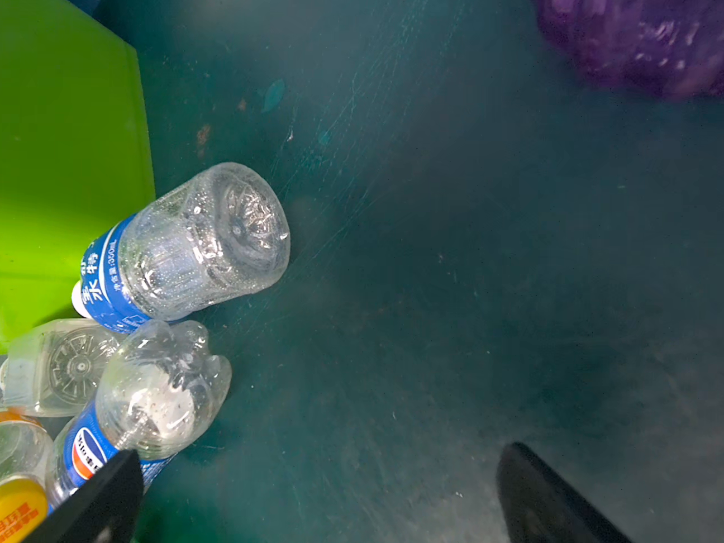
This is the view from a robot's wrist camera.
1. Estimate depth: the Pepsi bottle @ <146, 409>. Measure in mm. Reply in plain English.
It's roughly 173 mm from the lens.
2. For this image, is the point at <248, 463> less than 90 mm away from the camera? True or false?
false
3. Work out how far the point at <399, 55> is from the camera's viewpoint. Measure in mm. Reply in plain English.
Roughly 191 mm.
4. Tell me the distance from the camera to the point at <142, 191>. Measure in mm. Reply in plain English.
Roughly 268 mm from the viewpoint.
